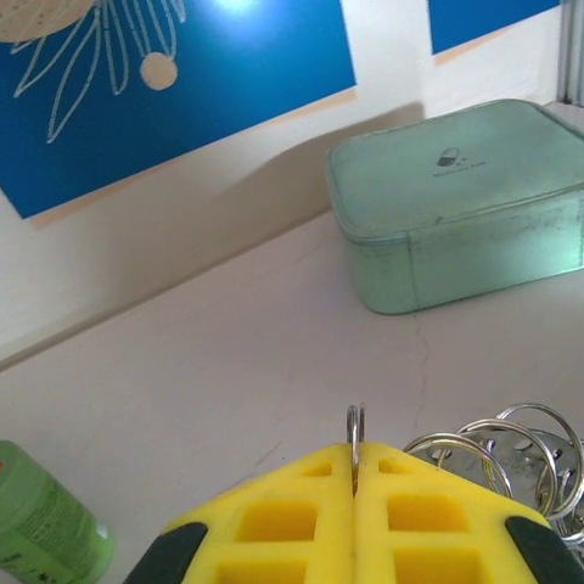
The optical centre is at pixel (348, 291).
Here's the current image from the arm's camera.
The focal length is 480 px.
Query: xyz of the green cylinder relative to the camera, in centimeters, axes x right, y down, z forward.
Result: -17.9, 12.7, 26.0
